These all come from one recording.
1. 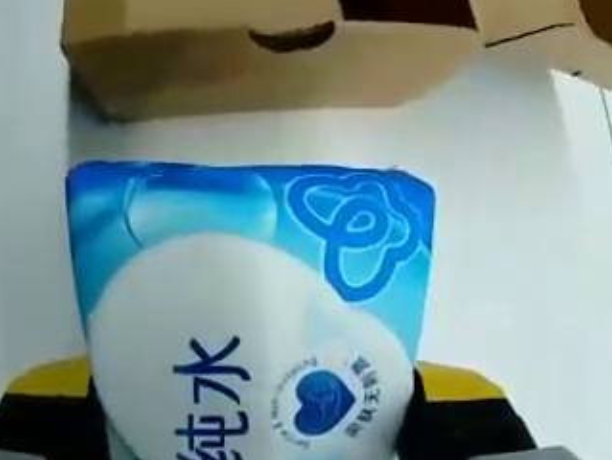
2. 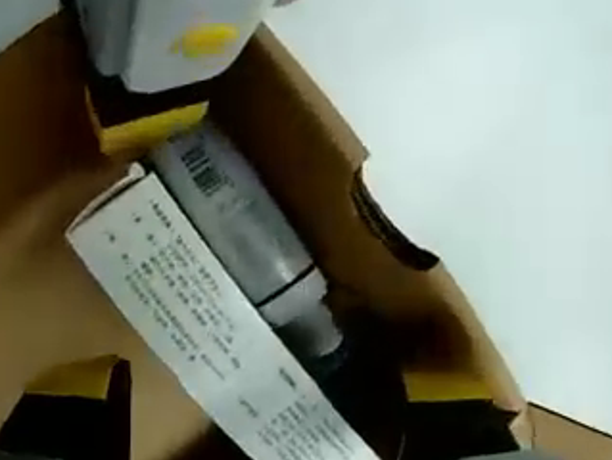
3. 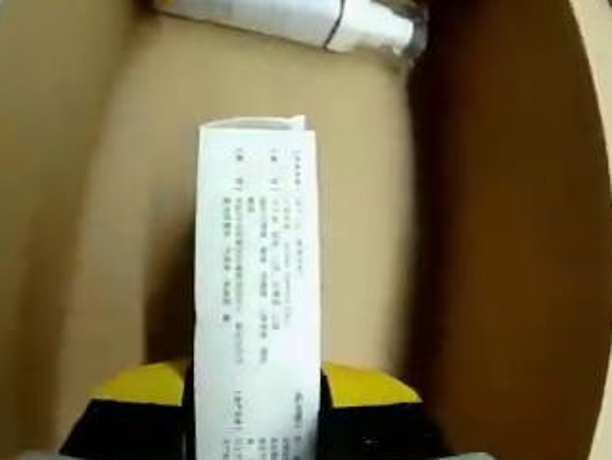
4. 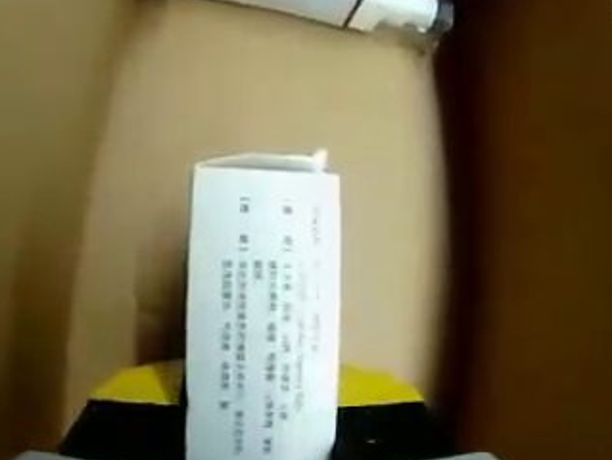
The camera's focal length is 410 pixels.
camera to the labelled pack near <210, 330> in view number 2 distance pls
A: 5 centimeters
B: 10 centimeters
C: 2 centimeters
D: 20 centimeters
B: 10 centimeters
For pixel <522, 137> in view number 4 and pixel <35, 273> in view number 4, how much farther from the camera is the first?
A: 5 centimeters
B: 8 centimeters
A: 5 centimeters
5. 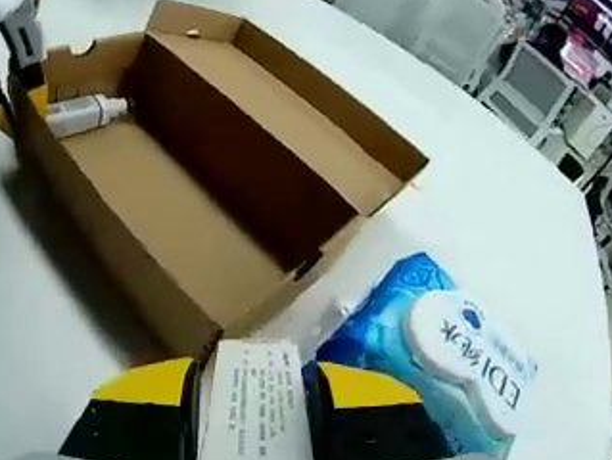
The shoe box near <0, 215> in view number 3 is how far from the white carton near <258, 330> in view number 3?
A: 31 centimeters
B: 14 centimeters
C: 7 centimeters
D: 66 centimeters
C: 7 centimeters
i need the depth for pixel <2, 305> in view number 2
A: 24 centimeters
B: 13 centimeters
B: 13 centimeters
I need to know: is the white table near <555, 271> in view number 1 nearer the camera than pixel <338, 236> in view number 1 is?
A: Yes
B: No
B: No
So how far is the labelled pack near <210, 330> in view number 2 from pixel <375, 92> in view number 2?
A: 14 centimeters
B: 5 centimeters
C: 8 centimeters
A: 14 centimeters
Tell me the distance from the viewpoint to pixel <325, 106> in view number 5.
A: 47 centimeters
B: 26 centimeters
A: 47 centimeters
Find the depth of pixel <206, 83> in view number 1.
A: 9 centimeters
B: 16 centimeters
B: 16 centimeters
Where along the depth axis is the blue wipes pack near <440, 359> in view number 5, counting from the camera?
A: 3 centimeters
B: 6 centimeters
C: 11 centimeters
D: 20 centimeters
D: 20 centimeters
